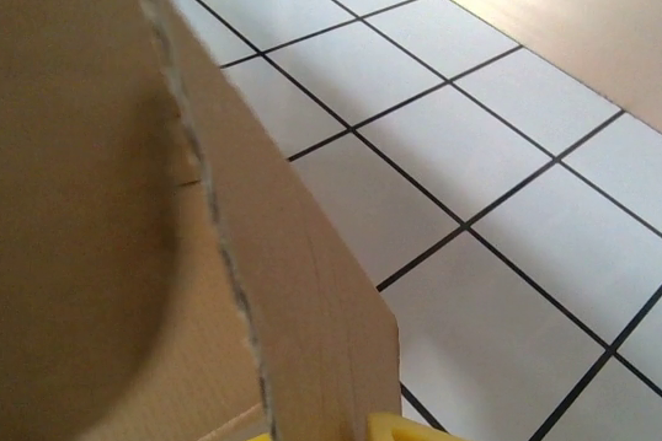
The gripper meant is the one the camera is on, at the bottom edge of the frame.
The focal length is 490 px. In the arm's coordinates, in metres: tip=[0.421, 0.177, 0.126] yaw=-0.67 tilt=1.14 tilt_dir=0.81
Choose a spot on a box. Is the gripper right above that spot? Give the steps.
Box: pixel (74, 408)
Going straight down, the gripper lands at: (348, 439)
Offset right in the image ≈ -0.089 m
Offset up in the image ≈ 0.041 m
Image right, in the arm's axes = (cos(yaw), sin(yaw)) = (cos(-0.67), sin(-0.67)) = (0.784, -0.621)
Image up, in the arm's axes = (-sin(yaw), cos(yaw)) = (0.621, 0.784)
Move = offset right × image right + offset up × image up = -0.089 × (0.784, -0.621) + 0.041 × (0.621, 0.784) = (-0.044, 0.087) m
Goal = tip + move = (0.421, 0.177) + (-0.044, 0.087) = (0.377, 0.264) m
Distance to move = √((-0.044)² + 0.087²) = 0.097 m
Lined up (within 0.02 m)? 0.097 ≥ 0.02, so no
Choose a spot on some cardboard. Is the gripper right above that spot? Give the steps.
Cardboard: pixel (640, 28)
Going straight down, the gripper lands at: (348, 439)
Offset right in the image ≈ 0.223 m
Offset up in the image ≈ 0.305 m
Image right, in the arm's axes = (cos(yaw), sin(yaw)) = (cos(-0.67), sin(-0.67)) = (0.784, -0.621)
Image up, in the arm's axes = (-sin(yaw), cos(yaw)) = (0.621, 0.784)
Move = offset right × image right + offset up × image up = 0.223 × (0.784, -0.621) + 0.305 × (0.621, 0.784) = (0.364, 0.101) m
Goal = tip + move = (0.421, 0.177) + (0.364, 0.101) = (0.785, 0.278) m
Distance to move = √(0.364² + 0.101²) = 0.378 m
Lined up (within 0.02 m)? 0.378 ≥ 0.02, so no
